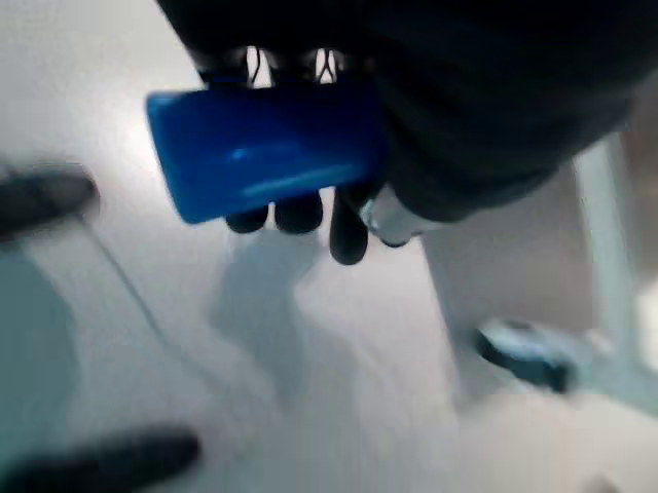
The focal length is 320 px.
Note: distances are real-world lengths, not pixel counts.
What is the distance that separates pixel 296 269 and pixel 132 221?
0.608 feet

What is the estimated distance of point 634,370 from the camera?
325 mm

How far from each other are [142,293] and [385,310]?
29.0cm

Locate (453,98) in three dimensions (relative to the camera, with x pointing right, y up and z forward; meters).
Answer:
(0.022, 0.031, 0.060)

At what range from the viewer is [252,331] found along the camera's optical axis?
0.38m

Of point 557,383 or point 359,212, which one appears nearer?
point 359,212

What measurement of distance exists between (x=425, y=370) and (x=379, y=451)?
12.4 centimetres

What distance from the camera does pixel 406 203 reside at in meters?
0.09

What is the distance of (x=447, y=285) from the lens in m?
0.46

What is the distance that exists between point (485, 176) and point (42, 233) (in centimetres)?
41.3

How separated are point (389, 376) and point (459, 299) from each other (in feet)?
0.49

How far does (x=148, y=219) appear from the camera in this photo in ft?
1.16

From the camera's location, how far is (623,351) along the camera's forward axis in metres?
0.33

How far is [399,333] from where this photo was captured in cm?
43.9

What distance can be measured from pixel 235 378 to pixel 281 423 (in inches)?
3.16

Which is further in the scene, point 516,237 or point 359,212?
point 516,237

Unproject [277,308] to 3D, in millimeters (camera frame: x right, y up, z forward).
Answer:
(-72, -54, 390)

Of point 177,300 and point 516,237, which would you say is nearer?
point 177,300

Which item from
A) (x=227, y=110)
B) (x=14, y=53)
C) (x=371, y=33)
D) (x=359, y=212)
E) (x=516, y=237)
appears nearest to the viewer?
(x=371, y=33)

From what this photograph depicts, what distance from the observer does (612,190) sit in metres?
0.31

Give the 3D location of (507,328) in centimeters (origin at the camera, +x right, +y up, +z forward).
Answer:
(23.5, -8.8, 44.2)

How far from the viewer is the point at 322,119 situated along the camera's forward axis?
0.334ft

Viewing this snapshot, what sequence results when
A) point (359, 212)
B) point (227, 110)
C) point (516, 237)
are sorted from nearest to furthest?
point (227, 110) < point (359, 212) < point (516, 237)
